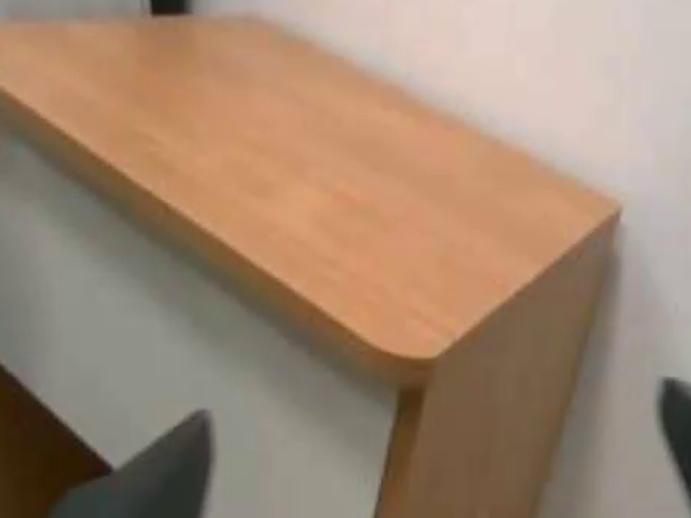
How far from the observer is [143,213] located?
1.359ft

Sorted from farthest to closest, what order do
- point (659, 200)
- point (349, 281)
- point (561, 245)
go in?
1. point (659, 200)
2. point (561, 245)
3. point (349, 281)

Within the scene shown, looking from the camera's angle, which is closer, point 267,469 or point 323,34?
point 267,469

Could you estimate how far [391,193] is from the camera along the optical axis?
49.9 centimetres

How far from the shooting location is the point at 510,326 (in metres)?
0.440

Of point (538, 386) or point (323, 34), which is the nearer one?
point (538, 386)

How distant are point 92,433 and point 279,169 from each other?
0.183m

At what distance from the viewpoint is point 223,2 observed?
0.815 meters

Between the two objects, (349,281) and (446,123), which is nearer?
(349,281)

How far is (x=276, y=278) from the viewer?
36.9 cm

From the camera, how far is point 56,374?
20.43 inches

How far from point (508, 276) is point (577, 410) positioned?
270 mm

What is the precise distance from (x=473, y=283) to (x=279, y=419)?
12.2 centimetres

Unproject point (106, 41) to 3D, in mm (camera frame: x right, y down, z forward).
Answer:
(-178, -121, 593)

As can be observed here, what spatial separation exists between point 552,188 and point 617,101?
7.6 centimetres

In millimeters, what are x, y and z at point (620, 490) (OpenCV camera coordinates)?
(247, 155, 652)

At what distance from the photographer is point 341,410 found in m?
0.375

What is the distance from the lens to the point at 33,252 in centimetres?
50.3

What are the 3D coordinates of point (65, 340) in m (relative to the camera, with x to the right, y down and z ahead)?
(-0.182, 0.041, 0.502)

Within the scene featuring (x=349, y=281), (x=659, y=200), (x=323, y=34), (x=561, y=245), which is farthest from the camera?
(x=323, y=34)

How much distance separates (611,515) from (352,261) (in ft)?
1.280

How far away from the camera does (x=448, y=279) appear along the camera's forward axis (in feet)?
1.375

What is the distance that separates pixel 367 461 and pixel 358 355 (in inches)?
2.02
